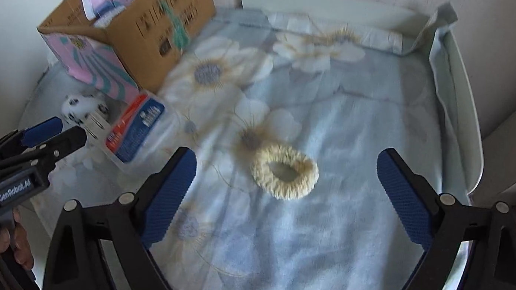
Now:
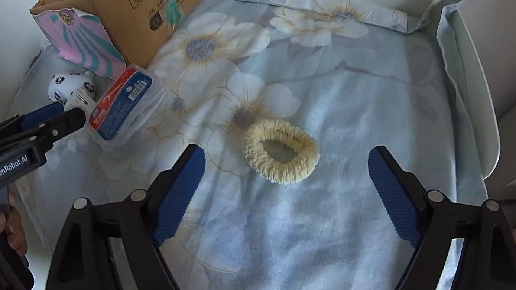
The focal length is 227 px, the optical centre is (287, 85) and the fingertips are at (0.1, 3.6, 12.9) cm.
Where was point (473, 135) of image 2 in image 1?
[458, 154]
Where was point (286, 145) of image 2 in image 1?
[290, 166]
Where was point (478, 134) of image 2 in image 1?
[464, 153]
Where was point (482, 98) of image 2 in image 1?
[469, 118]
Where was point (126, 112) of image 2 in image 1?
[141, 137]
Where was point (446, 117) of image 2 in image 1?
[435, 137]
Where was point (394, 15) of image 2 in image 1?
[390, 37]
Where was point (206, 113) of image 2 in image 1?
[216, 137]
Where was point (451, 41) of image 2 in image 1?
[443, 63]
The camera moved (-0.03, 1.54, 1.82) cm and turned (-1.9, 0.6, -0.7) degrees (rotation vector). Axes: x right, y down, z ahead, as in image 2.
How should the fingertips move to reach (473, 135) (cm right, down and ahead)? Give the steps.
Same point in image 1: (458, 154)
Lens distortion: too large to triangulate
Estimated depth ≈ 12.0 cm
Right of the camera ≈ 13.4 cm
Down from the camera ≈ 3.6 cm
Offset = (right, down, depth) - fingertips = (13.4, 3.6, 12.0) - (0.1, 3.6, 12.9) = (13.3, 0.0, -0.9) cm
Would the fingertips close on that exact spot? no
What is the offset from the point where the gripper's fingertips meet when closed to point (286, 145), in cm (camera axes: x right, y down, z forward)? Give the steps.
Same point in image 1: (290, 166)
Lens distortion: too large to triangulate
Estimated depth ≈ 14.4 cm
Right of the camera = (x - centre x) * depth / focal length = (286 - 287) * 14.4 / 227 = -0.1 cm
Down from the camera = (y - centre y) * depth / focal length = (145 - 85) * 14.4 / 227 = 3.8 cm
Offset = (right, down, depth) - fingertips = (-0.1, 3.8, 14.4) - (0.1, 3.6, 12.9) = (-0.2, 0.2, 1.5) cm
Would the fingertips close on that exact spot? maybe
